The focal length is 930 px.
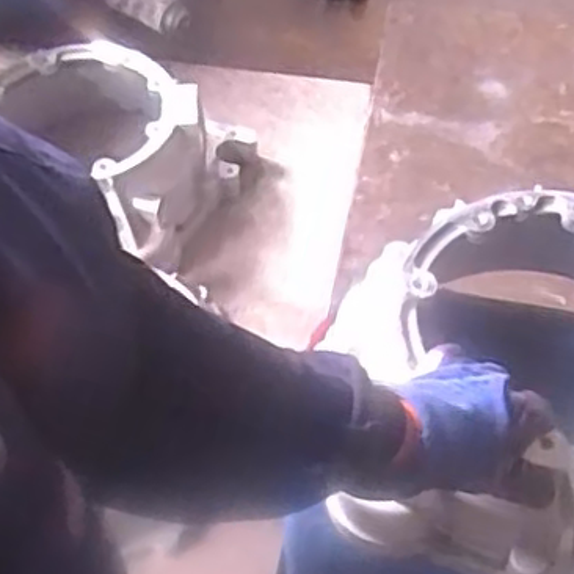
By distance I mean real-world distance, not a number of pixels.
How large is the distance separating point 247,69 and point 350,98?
0.176m

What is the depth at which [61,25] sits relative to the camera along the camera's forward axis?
1.395 meters

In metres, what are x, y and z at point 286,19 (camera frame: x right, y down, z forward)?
(0.000, -0.411, 1.440)

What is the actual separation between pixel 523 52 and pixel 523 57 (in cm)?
1.4

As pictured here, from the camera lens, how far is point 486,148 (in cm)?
124.5

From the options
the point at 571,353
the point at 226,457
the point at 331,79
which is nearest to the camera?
the point at 226,457

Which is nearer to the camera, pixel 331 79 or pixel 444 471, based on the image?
pixel 444 471

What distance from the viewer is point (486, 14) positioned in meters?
1.423

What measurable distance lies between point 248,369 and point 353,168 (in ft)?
2.713

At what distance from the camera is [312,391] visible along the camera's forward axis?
46.4 centimetres

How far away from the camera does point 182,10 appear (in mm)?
1396

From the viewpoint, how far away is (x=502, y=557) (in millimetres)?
636

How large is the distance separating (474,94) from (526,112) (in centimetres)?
7.9

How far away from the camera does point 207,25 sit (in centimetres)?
140.9

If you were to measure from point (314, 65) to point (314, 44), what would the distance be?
3.5cm

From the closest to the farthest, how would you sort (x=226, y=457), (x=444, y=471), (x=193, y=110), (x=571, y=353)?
(x=226, y=457) < (x=444, y=471) < (x=571, y=353) < (x=193, y=110)

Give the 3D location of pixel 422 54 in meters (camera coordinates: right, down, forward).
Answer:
(0.205, -0.351, 1.394)

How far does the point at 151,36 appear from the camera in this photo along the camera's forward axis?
1.411m

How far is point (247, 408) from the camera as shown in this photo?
17.52 inches

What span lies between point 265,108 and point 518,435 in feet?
2.742

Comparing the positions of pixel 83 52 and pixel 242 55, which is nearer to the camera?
pixel 83 52

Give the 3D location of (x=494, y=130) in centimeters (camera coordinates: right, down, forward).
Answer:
(28.5, -21.4, 125.8)

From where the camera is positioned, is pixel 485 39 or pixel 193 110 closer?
pixel 193 110
